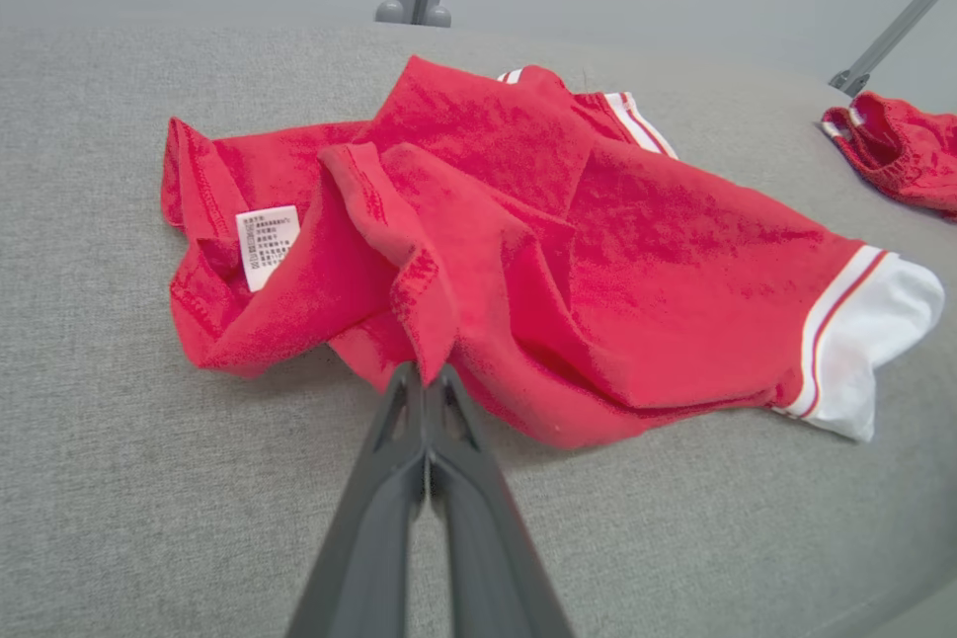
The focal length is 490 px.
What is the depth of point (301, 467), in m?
0.19
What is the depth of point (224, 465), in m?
0.18
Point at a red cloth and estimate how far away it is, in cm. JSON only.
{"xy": [929, 159], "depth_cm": 40.9}
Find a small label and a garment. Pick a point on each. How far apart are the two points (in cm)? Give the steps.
Small label: pixel (266, 226), depth: about 20.1 cm
Garment: pixel (657, 273), depth: about 26.4 cm
Gap in the image plane: about 19.1 cm
Depth gap = 26.4 - 20.1 = 6.3 cm
Straight-line distance = sqrt(gap in the image plane^2 + depth gap^2) = sqrt(19.1^2 + 6.3^2) = 20.1 cm
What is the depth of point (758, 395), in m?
0.24
